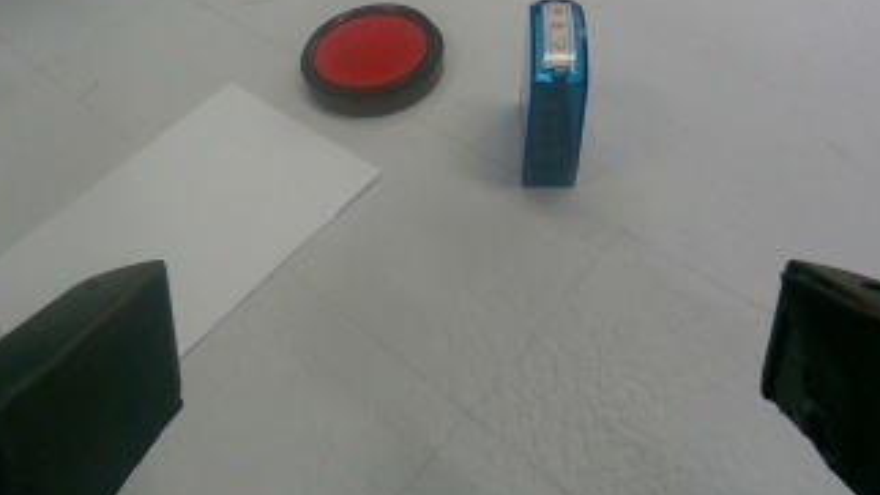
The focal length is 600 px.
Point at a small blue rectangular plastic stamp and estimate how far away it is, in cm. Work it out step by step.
Pixel: (553, 94)
Endpoints: (523, 91), (586, 91)
Span in the image = 586 - 523 = 63 px
Actual span: about 2.1 cm
Distance from the camera = focal length * actual span / span in the image = 600 * 2.1 / 63 = 20.0 cm
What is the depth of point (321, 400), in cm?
19.9
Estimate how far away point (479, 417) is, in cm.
18.9
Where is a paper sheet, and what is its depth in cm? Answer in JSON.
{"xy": [220, 198], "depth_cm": 25.7}
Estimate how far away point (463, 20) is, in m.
0.308
